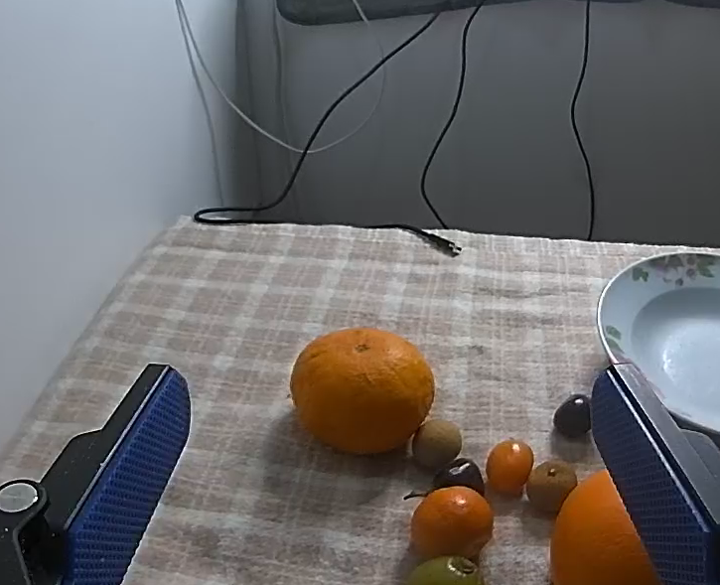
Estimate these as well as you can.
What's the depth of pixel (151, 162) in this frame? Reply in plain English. The camera depth at pixel (151, 162) is 19.8 inches.
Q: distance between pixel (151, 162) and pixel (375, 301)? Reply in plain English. From pixel (151, 162) to pixel (375, 301) it is 9.3 inches.
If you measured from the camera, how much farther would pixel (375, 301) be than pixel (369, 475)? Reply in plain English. The difference in camera distance, pixel (375, 301) minus pixel (369, 475), is 4.7 inches.
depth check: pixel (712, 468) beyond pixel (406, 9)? no
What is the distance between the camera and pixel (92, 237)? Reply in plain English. Measured from the camera, pixel (92, 237) is 16.7 inches away.
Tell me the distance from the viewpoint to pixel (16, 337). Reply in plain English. Along the camera's viewing axis, pixel (16, 337) is 13.5 inches out.
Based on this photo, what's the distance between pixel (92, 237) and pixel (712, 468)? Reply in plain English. From pixel (92, 237) to pixel (712, 468) it is 17.0 inches.
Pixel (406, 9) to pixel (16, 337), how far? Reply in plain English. Between pixel (406, 9) and pixel (16, 337), the distance is 20.4 inches.
